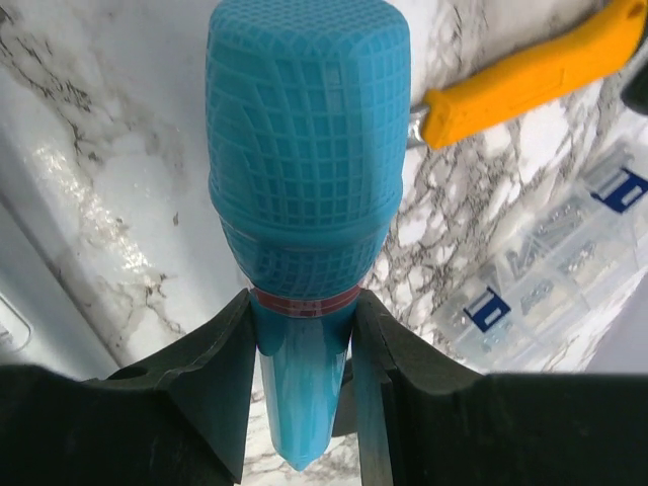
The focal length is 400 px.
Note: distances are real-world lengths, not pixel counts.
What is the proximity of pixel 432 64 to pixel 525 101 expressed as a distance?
5.2cm

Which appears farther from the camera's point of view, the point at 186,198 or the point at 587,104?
the point at 587,104

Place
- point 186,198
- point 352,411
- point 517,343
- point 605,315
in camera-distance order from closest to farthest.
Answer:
point 186,198
point 352,411
point 517,343
point 605,315

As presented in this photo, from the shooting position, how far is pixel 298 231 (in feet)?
0.256

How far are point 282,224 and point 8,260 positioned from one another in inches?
4.39

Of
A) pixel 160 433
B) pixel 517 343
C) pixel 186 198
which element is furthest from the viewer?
pixel 517 343

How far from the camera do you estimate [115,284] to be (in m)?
0.180

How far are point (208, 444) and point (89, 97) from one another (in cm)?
12.0

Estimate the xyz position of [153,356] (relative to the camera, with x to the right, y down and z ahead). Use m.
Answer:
(-0.037, 0.023, 0.083)

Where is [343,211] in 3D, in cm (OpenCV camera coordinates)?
(0.3, -0.7, 7.8)

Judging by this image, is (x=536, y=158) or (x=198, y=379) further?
(x=536, y=158)

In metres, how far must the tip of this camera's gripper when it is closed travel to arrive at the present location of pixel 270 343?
0.029

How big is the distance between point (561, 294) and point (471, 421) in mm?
390

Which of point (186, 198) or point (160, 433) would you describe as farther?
point (186, 198)

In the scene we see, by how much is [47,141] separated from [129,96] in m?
0.032

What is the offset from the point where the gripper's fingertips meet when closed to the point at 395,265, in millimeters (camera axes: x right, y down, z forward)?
(52, -7, 113)

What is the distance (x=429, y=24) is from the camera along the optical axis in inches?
6.56

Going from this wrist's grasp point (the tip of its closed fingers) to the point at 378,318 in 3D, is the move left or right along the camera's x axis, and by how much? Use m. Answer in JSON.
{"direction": "right", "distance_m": 0.020}

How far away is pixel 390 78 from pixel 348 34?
0.011 m

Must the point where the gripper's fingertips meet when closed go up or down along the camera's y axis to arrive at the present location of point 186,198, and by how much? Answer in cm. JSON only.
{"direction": "up", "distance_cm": 4.0}

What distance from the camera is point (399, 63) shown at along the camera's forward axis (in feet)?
0.225

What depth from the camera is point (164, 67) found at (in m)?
0.135

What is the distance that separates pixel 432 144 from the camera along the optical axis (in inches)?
7.58

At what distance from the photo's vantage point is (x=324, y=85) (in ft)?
0.203

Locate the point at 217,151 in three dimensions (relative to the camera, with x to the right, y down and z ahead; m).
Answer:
(-0.021, -0.018, 0.075)

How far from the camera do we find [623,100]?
252 millimetres

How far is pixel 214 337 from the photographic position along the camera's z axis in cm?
9.4
